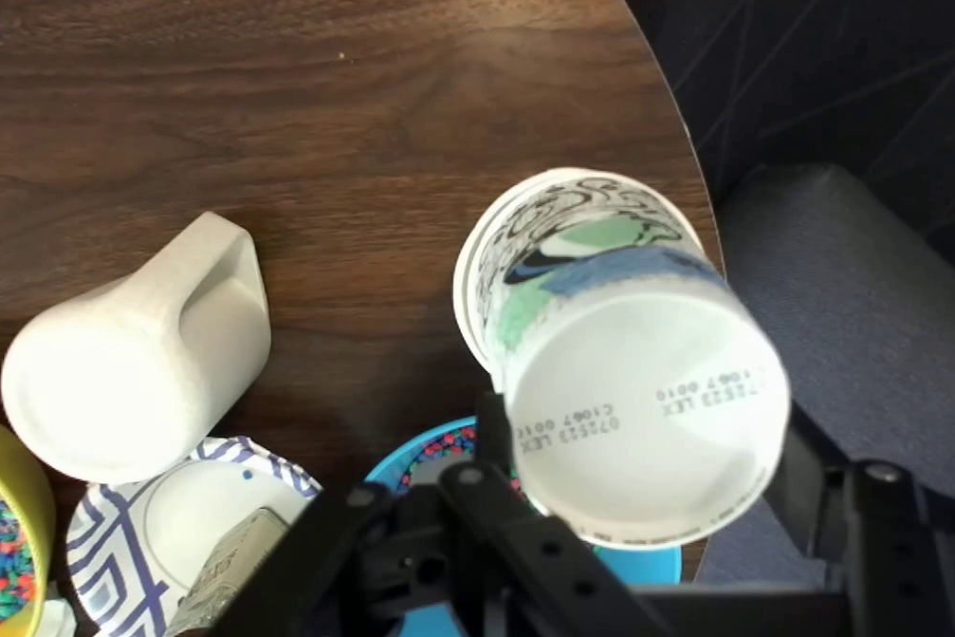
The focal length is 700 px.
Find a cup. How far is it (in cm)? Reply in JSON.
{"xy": [619, 345], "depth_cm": 15.1}
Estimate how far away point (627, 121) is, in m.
0.350
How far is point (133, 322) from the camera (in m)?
0.263
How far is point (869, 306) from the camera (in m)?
1.100
